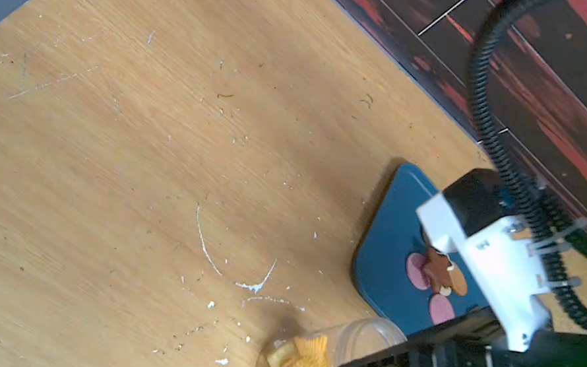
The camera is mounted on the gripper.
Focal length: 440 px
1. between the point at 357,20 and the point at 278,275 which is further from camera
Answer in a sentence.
As for the point at 357,20 and the point at 278,275, the farther away is the point at 357,20.
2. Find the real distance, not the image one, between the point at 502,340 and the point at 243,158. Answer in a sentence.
The distance separating the point at 502,340 and the point at 243,158 is roughly 11.9 inches.
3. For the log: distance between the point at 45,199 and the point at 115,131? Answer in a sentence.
The distance separating the point at 45,199 and the point at 115,131 is roughly 3.4 inches.
